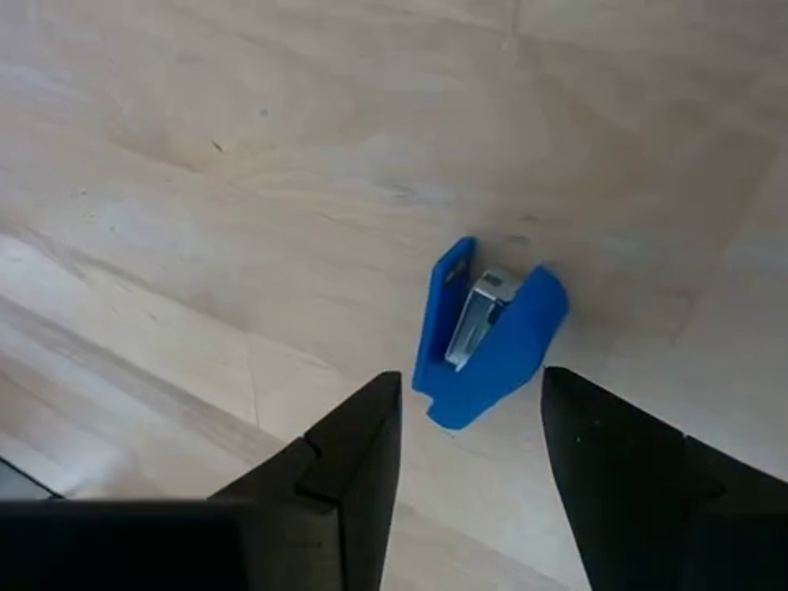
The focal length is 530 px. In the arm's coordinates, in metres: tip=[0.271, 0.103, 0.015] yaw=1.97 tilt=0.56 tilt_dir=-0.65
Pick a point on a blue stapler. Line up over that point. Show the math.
Blue stapler: at (485, 329)
Where the gripper would land: (470, 388)
Error right in the picture ~ -0.001 m
Error up in the picture ~ 0.011 m
Picture right, in the arm's axes = (cos(yaw), sin(yaw)) = (cos(1.97), sin(1.97)) = (-0.389, 0.921)
Picture up, in the arm's axes = (-sin(yaw), cos(yaw)) = (-0.921, -0.389)
Move = error right * picture right + error up * picture up = -0.001 * (-0.389, 0.921) + 0.011 * (-0.921, -0.389) = (-0.010, -0.005) m
New position = tip + move = (0.271, 0.103) + (-0.010, -0.005) = (0.261, 0.098) m
Distance to move = sqrt((-0.010)**2 + (-0.005)**2) = 0.011 m
Lined up to begin with (within 0.02 m)? 0.011 < 0.02, so yes
